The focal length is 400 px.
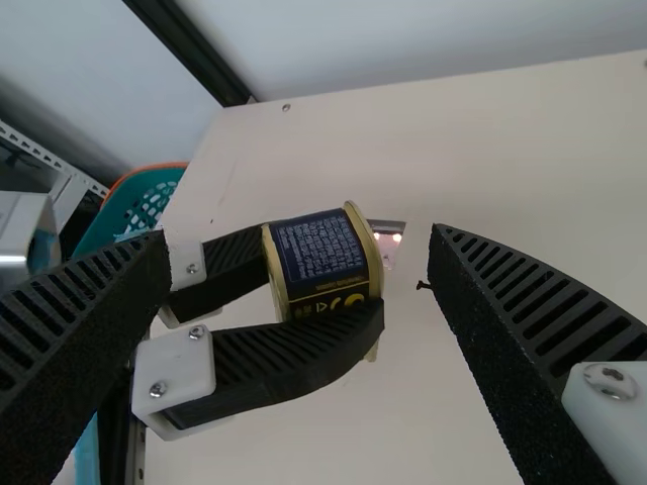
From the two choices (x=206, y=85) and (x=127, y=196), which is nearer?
(x=206, y=85)

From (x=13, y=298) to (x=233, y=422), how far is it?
0.36 m

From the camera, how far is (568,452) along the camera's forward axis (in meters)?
0.06

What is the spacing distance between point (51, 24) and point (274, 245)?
83.6cm

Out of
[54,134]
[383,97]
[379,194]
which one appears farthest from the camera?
[54,134]

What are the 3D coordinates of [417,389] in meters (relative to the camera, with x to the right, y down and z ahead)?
(0.076, 0.121, 0.326)

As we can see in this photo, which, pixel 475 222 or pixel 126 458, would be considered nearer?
pixel 126 458

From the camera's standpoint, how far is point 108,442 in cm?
15.8

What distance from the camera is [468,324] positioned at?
0.316 ft

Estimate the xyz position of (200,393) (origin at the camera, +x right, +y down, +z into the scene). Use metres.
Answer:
(-0.051, 0.062, 0.162)

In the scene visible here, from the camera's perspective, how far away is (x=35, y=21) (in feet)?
2.41

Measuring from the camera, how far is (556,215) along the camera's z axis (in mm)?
334

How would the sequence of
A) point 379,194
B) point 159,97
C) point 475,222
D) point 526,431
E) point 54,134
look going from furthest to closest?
1. point 54,134
2. point 159,97
3. point 379,194
4. point 475,222
5. point 526,431

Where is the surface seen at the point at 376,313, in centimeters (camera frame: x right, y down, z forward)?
(2.4, 3.3, 18.4)

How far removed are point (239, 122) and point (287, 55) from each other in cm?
13.3

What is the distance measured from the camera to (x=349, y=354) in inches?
6.99

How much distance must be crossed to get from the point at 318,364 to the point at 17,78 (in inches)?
48.24

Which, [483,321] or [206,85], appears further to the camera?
[206,85]

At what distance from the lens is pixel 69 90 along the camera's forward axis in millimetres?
949

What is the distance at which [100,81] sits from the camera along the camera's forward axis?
0.85 m

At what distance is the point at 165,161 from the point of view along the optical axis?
1.14m

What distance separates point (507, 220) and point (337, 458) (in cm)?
25.4

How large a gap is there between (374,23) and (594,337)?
20.00 inches
